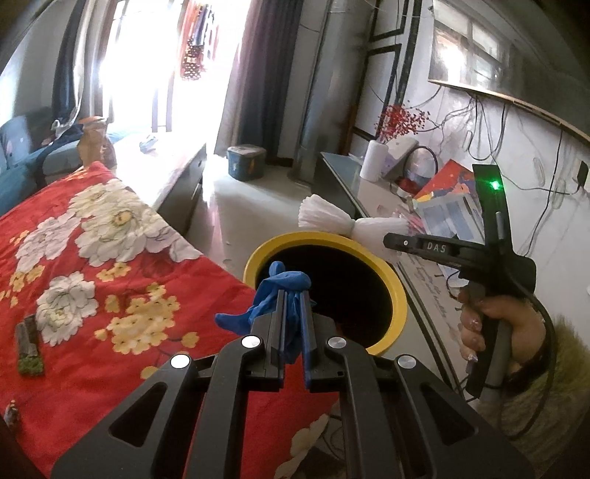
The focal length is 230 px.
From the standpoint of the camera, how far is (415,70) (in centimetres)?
87.7

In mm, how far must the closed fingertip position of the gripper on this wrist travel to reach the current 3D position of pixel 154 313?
155

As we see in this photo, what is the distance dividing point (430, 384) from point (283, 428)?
0.447 feet

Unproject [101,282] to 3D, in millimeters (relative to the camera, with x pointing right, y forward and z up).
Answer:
(-227, 193, -48)

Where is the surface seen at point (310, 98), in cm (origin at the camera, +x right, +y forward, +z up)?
(14.2, 156.9, 116.1)

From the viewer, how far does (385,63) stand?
1.17 metres

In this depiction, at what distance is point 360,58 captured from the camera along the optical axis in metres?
1.35

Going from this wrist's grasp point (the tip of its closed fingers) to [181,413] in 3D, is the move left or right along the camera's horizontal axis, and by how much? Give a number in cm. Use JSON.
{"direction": "left", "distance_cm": 3.1}

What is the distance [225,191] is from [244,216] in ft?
1.22

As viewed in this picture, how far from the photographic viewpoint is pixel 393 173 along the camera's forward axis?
1078mm

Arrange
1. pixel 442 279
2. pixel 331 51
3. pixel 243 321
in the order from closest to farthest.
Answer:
1. pixel 243 321
2. pixel 442 279
3. pixel 331 51

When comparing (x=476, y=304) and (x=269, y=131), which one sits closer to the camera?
(x=476, y=304)

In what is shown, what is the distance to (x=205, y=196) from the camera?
153.2cm

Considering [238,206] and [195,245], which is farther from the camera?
[238,206]

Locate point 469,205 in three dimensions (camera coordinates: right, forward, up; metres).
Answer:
(0.614, 0.605, 0.127)

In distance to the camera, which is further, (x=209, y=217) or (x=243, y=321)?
(x=209, y=217)

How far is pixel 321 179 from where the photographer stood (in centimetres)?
126.3

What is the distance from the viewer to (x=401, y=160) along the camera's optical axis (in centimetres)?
104.8

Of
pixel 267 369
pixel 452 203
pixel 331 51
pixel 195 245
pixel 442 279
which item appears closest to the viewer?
pixel 267 369

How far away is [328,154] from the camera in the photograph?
129.8 cm

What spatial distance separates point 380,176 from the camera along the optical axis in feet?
3.51

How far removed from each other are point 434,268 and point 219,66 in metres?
2.91

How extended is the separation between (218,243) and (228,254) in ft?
0.34

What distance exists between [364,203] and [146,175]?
0.88 metres

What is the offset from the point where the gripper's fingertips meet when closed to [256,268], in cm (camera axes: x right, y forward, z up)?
(-5.7, 22.3, -0.7)

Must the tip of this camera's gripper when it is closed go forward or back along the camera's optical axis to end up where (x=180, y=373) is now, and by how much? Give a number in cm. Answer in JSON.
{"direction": "back", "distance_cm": 7.5}

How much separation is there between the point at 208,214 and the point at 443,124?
1415 millimetres
